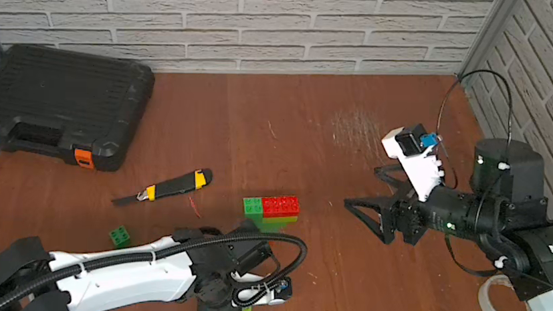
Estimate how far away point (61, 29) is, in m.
1.172
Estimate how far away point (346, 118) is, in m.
1.153
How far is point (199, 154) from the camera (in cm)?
108.8
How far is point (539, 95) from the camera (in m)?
0.998
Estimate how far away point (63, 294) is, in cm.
45.5
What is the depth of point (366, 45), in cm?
120.6
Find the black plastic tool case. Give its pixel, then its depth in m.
(91, 111), 1.057 m
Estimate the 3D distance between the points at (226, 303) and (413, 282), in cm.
39.3
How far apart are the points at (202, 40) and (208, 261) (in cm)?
70.7
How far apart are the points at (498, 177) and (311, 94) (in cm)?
68.2
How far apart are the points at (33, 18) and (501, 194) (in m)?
1.016
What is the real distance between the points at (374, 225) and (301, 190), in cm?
38.4
